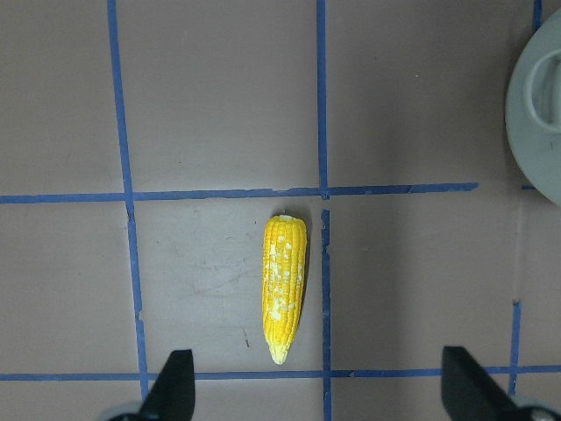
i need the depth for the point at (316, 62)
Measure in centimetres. 46.0 cm
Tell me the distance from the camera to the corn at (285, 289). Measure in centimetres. 45.1 cm
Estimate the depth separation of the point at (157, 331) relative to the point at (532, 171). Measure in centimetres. 8.2 cm
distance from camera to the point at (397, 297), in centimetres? 50.2 cm
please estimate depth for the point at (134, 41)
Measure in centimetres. 46.0 cm
